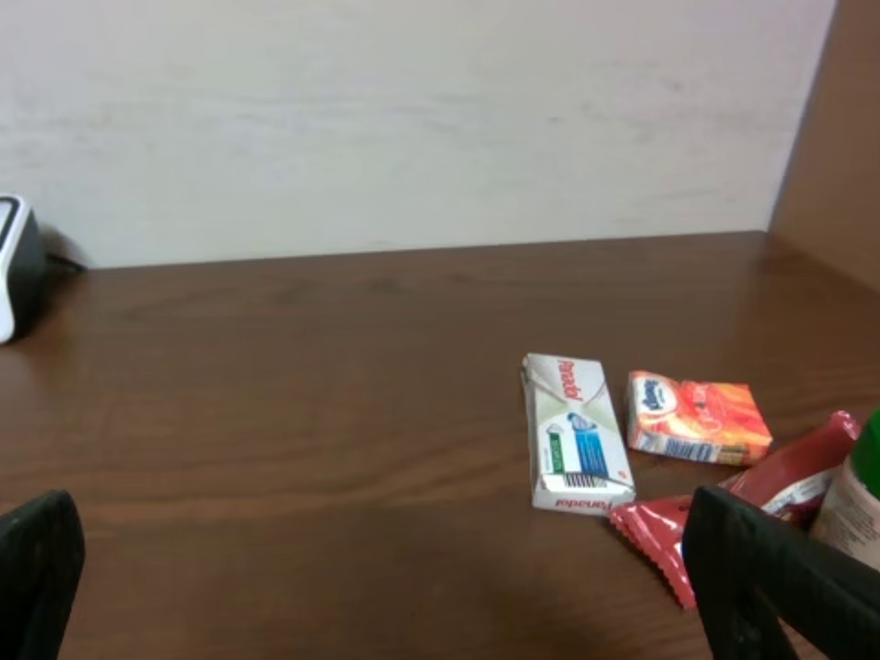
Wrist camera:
1. What's the z-distance of the orange foil snack wrapper located at (697, 422) from the camera (cm)?
34.8 centimetres.
2. Looking at the picture, what's the actual width of the white box located at (583, 479) (cm)?
5.2 centimetres.
